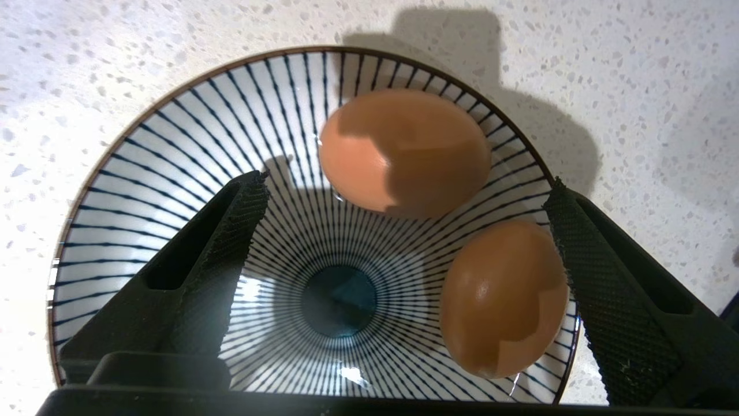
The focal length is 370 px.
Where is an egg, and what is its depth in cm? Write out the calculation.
Location: (504, 292)
Opposite edges: (504, 222), (504, 376)
Span in the image = 376 - 222 = 154 px
Actual span ≈ 5.4 cm
Depth = focal length × actual span / span in the image = 370 × 5.4 / 154 = 13.0 cm
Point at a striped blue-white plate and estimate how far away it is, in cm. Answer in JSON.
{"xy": [291, 363], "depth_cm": 15.4}
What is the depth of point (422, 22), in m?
0.16
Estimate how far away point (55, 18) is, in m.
0.14
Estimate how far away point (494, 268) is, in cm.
12.7
